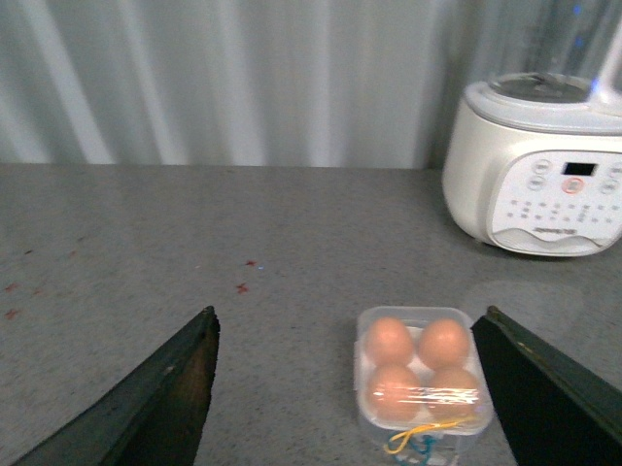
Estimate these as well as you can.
Calculate the end-effector-frame translation, excluding approach, that aligns the gripper with the box near (361, 388).
Options: right: 30 millimetres / down: 177 millimetres | left: 30 millimetres / down: 177 millimetres | left: 30 millimetres / up: 177 millimetres | right: 30 millimetres / up: 177 millimetres
=> right: 30 millimetres / down: 177 millimetres
